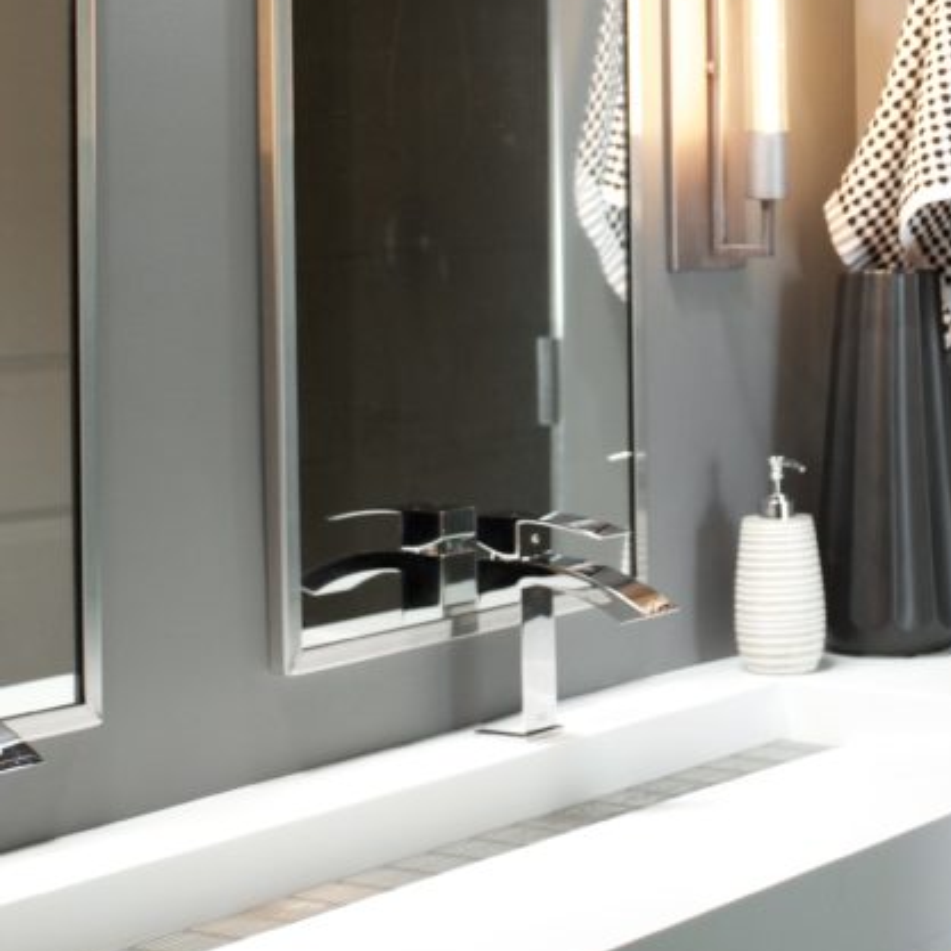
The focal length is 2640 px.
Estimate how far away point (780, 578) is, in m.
2.326
